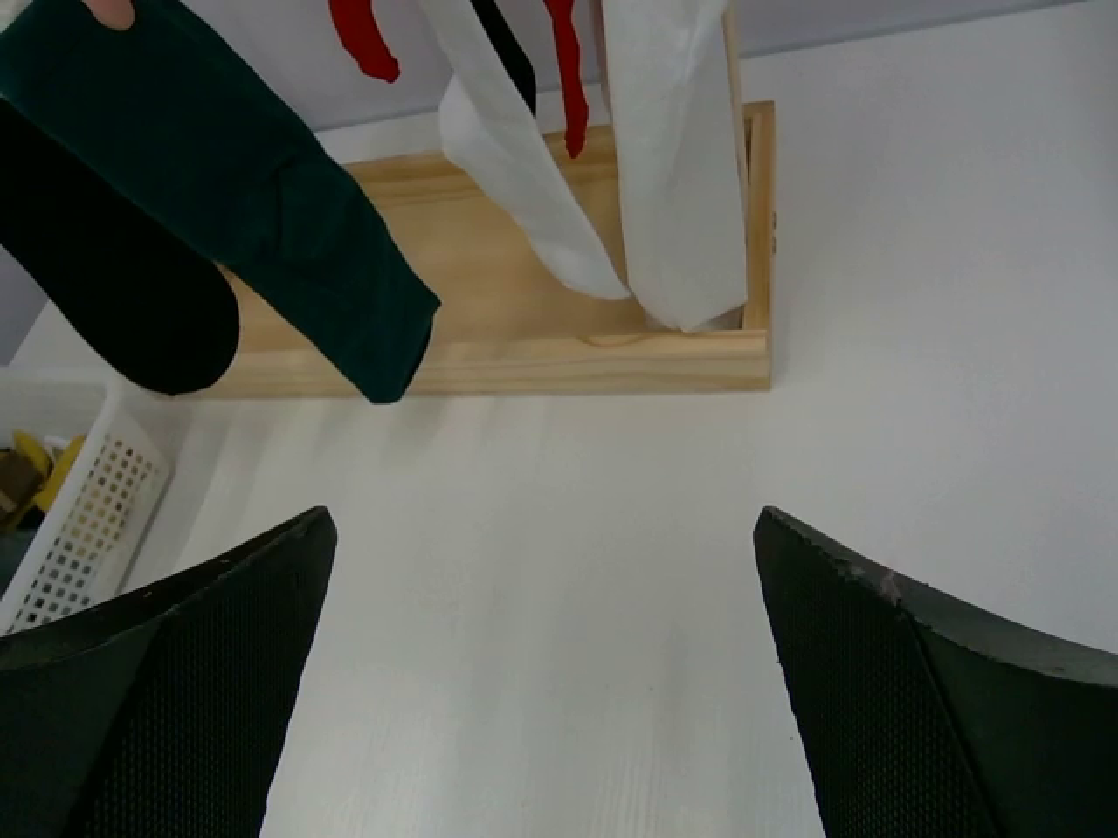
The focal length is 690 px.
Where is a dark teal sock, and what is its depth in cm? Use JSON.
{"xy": [161, 109], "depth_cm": 27.2}
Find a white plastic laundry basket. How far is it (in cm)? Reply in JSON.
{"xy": [75, 563], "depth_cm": 50.0}
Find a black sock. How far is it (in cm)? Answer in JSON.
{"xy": [152, 306], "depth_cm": 39.3}
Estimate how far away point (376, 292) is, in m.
0.39
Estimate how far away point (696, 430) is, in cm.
47.0
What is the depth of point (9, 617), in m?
0.44
